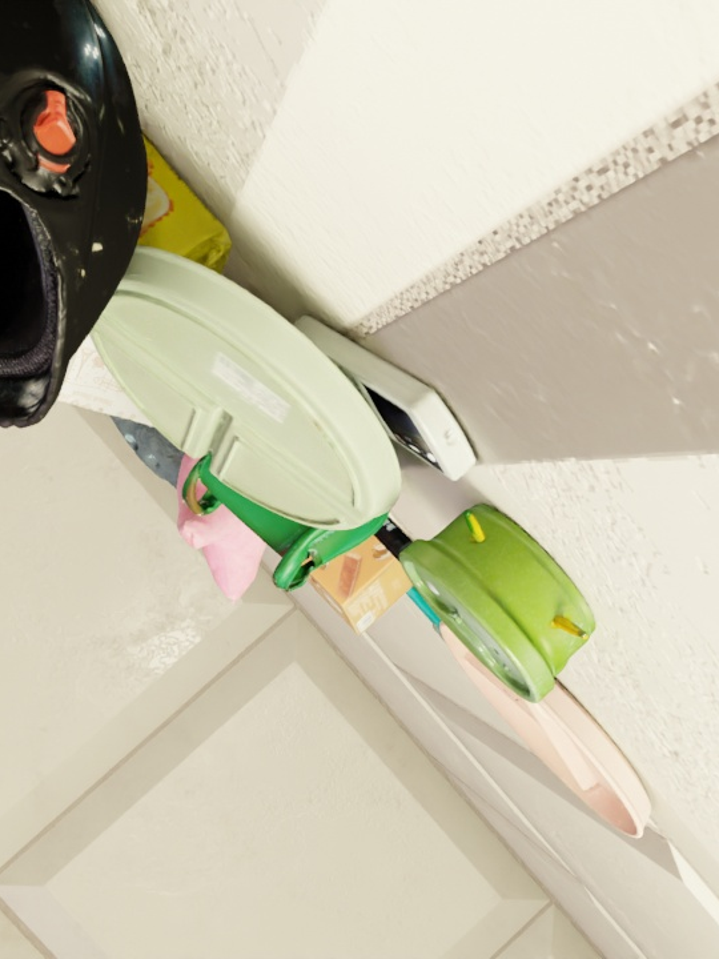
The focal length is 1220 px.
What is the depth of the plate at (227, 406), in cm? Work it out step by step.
Opposite edges: (113, 295), (394, 504)
Real span ≈ 21.0 cm
Span in the image = √((394 − 113)² + (504 − 295)²) = 350 px
Depth = focal length × real span / span in the image = 1220 × 21.0 / 350 = 73.2 cm
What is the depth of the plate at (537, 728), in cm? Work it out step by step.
Opposite edges: (444, 624), (647, 826)
Real span ≈ 23.4 cm
Span in the image = √((647 − 444)² + (826 − 624)²) = 286 px
Depth = focal length × real span / span in the image = 1220 × 23.4 / 286 = 99.8 cm
